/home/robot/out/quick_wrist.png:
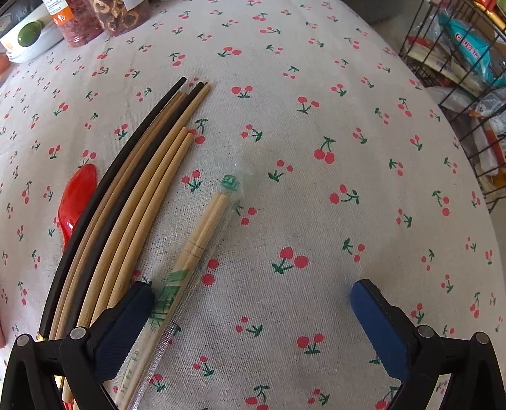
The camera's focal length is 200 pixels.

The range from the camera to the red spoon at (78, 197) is 11 cm.
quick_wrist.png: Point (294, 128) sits 13 cm from the camera.
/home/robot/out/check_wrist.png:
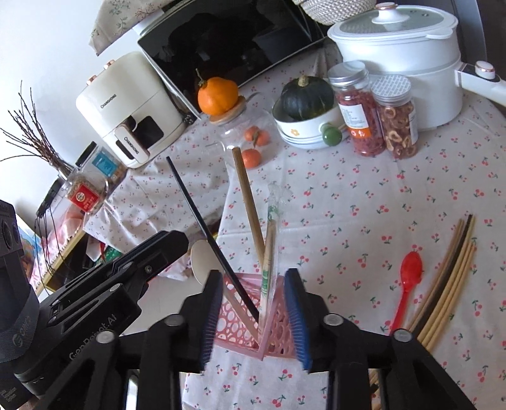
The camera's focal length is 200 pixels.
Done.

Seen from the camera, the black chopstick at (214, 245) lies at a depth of 21 cm.
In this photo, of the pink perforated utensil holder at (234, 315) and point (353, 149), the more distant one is point (353, 149).
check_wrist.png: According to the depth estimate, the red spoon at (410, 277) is 21 cm from the camera.
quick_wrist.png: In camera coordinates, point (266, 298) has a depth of 11 cm.
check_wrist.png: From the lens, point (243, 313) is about 23 cm away.
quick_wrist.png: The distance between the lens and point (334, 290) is 11 cm.
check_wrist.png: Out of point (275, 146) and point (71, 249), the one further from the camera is point (71, 249).
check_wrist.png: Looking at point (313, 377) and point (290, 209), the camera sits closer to point (313, 377).
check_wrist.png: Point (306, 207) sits 36 cm from the camera.
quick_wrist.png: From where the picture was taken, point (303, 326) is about 10 cm away.
